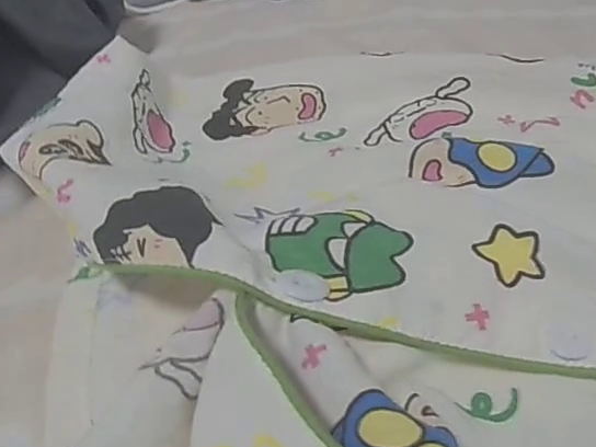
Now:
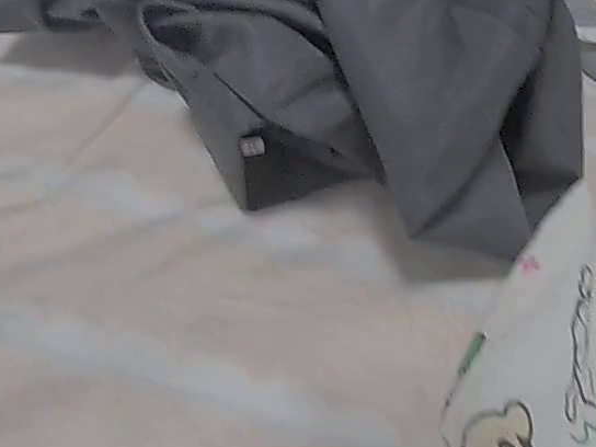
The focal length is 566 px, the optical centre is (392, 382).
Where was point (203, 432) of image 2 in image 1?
out of view
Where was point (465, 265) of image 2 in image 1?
hidden
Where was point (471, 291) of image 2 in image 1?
hidden
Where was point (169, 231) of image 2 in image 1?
out of view
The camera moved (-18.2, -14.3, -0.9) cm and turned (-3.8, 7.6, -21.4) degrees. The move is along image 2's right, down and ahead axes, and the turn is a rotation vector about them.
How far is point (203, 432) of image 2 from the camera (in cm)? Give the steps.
In image 1: out of view, so can't triangulate
Depth ≈ 18.7 cm
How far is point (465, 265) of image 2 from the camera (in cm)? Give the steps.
In image 1: hidden, so can't triangulate
Depth ≈ 24.9 cm
